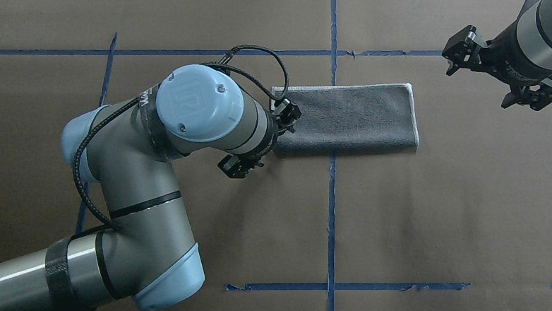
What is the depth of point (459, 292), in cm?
75.7
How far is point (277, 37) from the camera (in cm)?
90.7
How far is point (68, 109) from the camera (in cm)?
85.6
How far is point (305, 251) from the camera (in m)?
0.772
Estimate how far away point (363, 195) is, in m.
0.806
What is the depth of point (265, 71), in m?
0.881
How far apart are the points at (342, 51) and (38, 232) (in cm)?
57.8
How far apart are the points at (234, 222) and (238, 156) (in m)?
0.141
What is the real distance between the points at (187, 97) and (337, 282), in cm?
41.3
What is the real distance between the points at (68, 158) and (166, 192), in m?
0.105
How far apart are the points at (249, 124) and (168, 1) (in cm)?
48.7
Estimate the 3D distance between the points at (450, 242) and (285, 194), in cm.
27.5
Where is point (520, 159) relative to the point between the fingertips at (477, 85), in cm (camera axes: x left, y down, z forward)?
-10.4, 11.8, 11.9
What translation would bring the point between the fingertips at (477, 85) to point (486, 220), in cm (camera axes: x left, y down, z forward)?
-3.6, 21.3, 8.4
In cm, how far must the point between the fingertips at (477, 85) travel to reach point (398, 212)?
24.2
